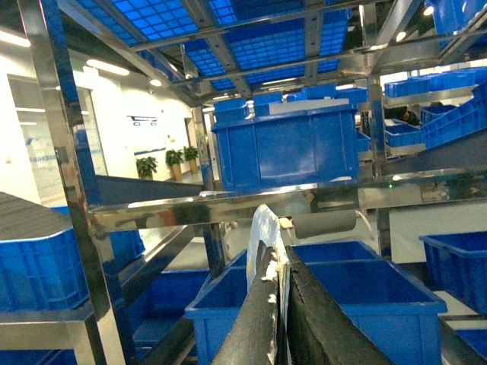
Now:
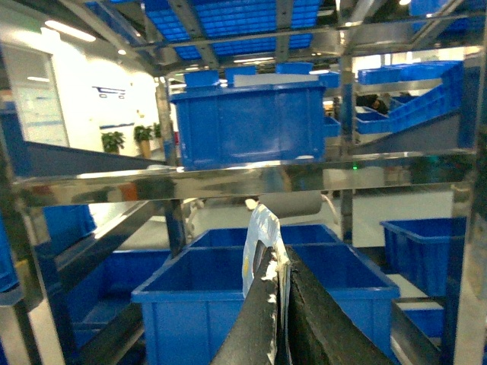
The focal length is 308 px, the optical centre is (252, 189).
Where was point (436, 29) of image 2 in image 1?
[464, 44]
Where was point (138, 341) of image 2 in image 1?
[186, 358]
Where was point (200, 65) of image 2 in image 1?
[232, 93]
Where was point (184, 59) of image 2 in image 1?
[218, 89]
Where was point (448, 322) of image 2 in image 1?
out of view
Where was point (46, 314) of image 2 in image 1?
[112, 328]
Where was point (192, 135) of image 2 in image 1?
[232, 161]
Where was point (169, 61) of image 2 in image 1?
[204, 91]
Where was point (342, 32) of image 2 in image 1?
[368, 55]
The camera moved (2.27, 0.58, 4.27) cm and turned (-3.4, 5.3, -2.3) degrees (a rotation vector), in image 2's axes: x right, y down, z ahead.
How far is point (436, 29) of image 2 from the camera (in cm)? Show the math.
Same point in image 1: (464, 44)
Lens distortion: small
With the camera's turn undone = (464, 44) rotated by (3.4, -5.3, 2.3) degrees = (435, 38)
Disparity in y = 38 − 29 = 9 px, too small to triangulate
Estimated depth ≈ 89.6 cm
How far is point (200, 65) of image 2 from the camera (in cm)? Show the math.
Same point in image 1: (232, 93)
Lens distortion: small
With the camera's turn undone = (232, 93) rotated by (3.4, -5.3, 2.3) degrees = (207, 70)
Disparity in x = 207 − 200 = 7 px, too small to triangulate
Estimated depth ≈ 104.2 cm
